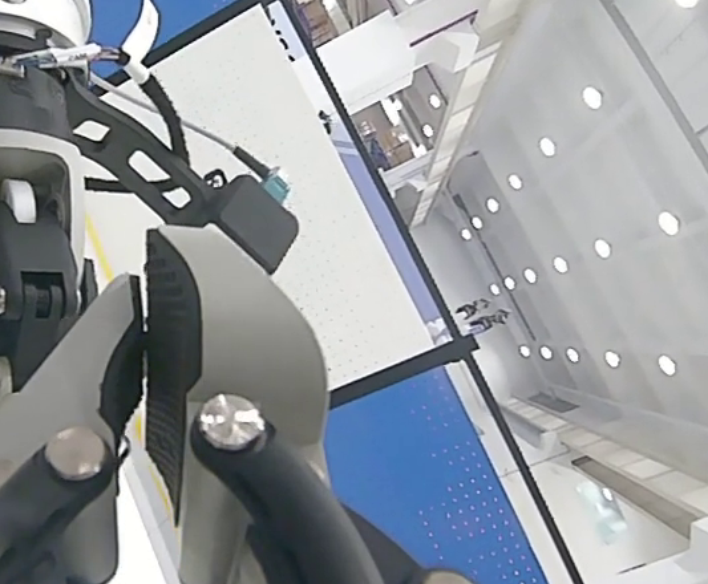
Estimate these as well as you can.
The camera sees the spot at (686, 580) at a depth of 13 feet.
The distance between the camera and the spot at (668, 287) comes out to 15 feet.
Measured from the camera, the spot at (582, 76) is 13 feet away.
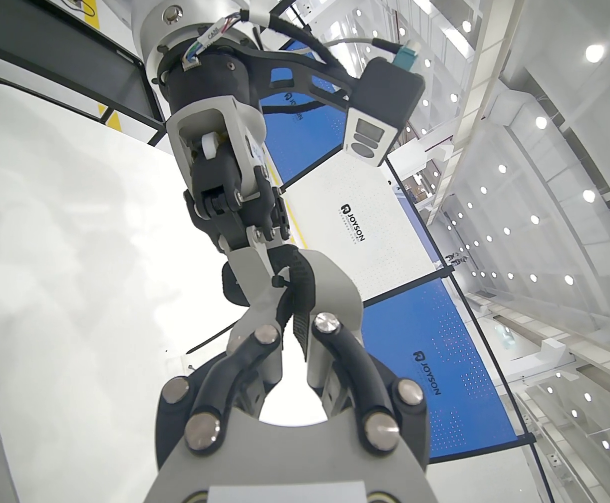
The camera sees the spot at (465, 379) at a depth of 4 feet.
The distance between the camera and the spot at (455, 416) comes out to 4 feet.
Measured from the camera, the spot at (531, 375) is 10 feet away.
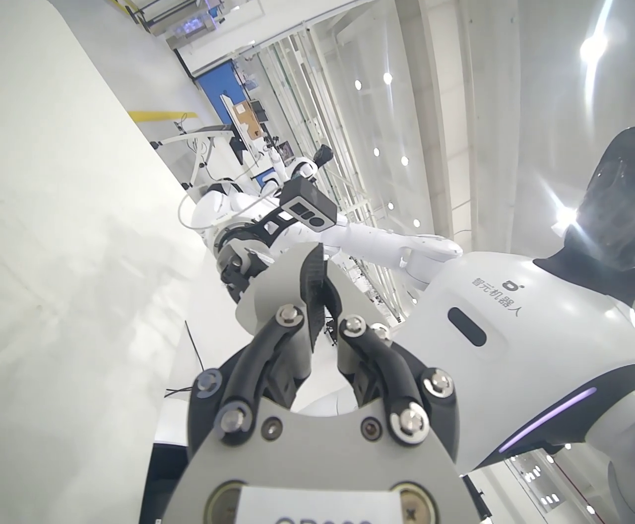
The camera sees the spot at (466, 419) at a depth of 1 foot.
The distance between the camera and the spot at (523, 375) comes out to 1 foot.
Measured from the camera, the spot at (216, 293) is 7 feet away.
